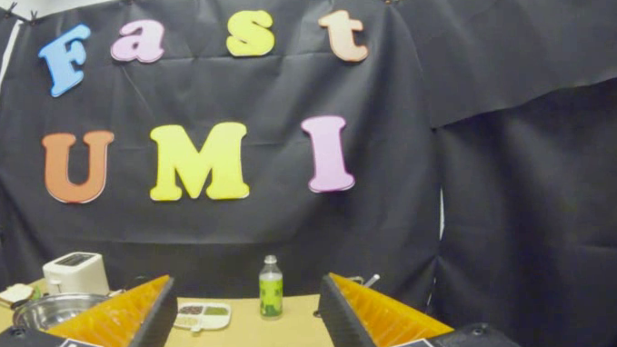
The bottle near <270, 286> has a depth from the camera of 0.698 m.
Measured from the camera, the closer of the small divided dish near <202, 316> and the surface at <343, 50> is the small divided dish near <202, 316>.
The camera's distance to the surface at <60, 201> comes out to 0.780 m.
The surface at <422, 106> sits 1.106 m from the camera.
Between the surface at <145, 208> and the surface at <347, 111>, the greater distance from the camera belongs to the surface at <347, 111>.
The depth of the surface at <44, 25> is 0.708 m.
